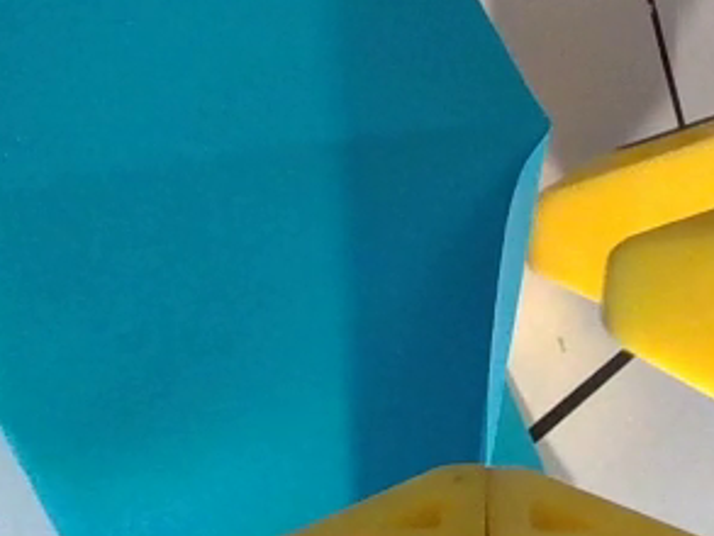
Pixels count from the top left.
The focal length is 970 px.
Prompt: Distance of the spot at pixel <551, 103> from the lens? In metres, please. No need to be exact.
Response: 0.22

Prompt: How long would a straight line from the spot at pixel <1, 495> to the spot at pixel <252, 395> be? In metres, please. No need to be exact.
Response: 0.04

Prompt: What depth would a depth sensor at the camera report for the spot at pixel <332, 313>? In metres, please. No need to be exact.
Response: 0.15

